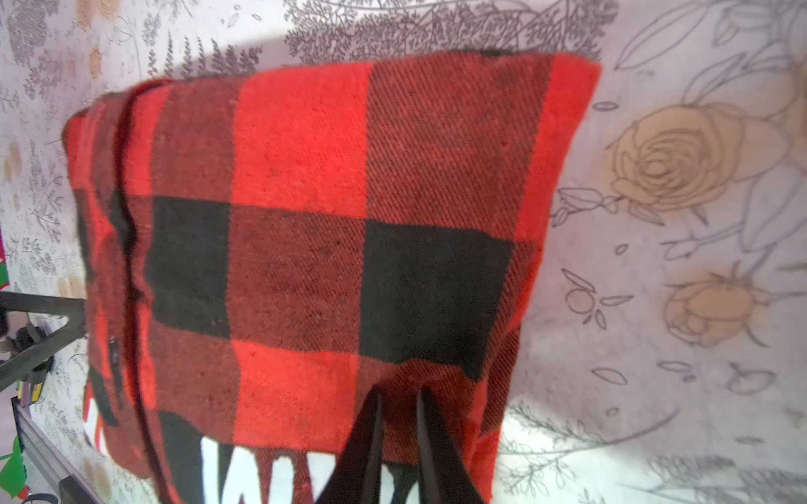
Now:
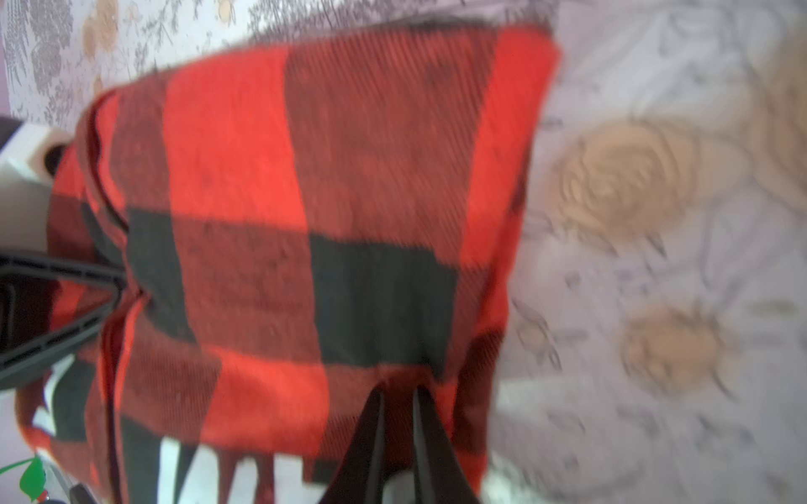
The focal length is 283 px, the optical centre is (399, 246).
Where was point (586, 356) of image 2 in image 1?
[630, 316]
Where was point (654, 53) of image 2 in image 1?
[707, 44]
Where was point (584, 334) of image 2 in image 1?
[629, 296]
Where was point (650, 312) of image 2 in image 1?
[691, 275]
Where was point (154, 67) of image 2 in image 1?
[168, 40]
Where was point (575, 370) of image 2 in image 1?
[619, 329]
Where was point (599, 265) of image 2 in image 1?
[647, 234]
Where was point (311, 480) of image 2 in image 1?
hidden
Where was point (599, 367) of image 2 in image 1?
[642, 325]
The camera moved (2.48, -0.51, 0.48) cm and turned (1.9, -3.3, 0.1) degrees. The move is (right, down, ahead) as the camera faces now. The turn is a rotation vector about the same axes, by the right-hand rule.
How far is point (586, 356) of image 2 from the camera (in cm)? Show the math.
Same point in image 1: (630, 316)
Lens distortion: small
With the camera's turn undone = (630, 316) rotated by (-1.9, 3.3, -0.1) degrees = (661, 329)
Parallax in x = 661 - 586 = 75 px
Pixels from centre = 661 - 399 = 262 px
Depth = (focal length * move right - pixels from centre * move ahead) / parallax = (283 * 2.48 - 262 * 0.48) / 75 = (701.84 - 125.76) / 75 = 576.08 / 75 = 7.7 cm
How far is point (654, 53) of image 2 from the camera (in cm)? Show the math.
Same point in image 1: (707, 44)
Lens distortion: small, but non-square pixels can throw off triangulation
Depth by eye ~ 6.4 cm
